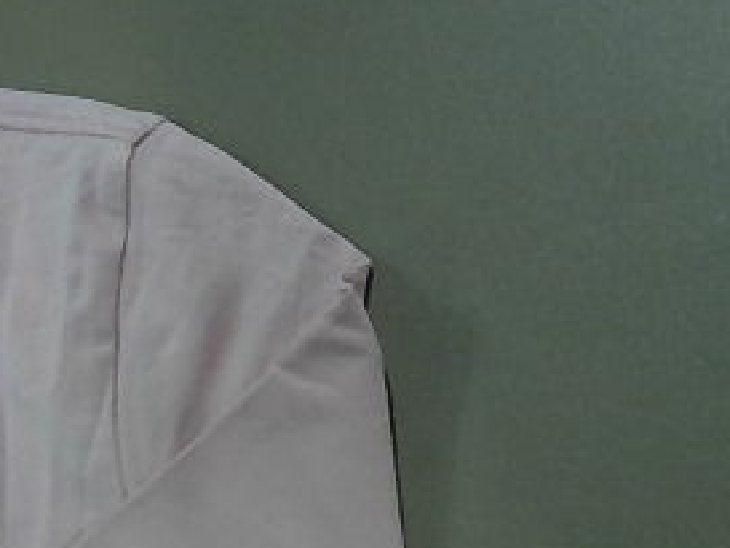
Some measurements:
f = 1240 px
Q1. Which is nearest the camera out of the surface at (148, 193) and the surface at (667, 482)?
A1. surface at (667, 482)

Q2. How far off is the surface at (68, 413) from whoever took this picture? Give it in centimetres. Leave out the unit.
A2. 33.2

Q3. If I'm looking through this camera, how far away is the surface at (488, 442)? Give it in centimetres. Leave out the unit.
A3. 29.4

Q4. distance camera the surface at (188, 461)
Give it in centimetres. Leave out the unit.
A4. 31.6

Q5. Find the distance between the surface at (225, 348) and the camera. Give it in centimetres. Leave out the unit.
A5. 32.1

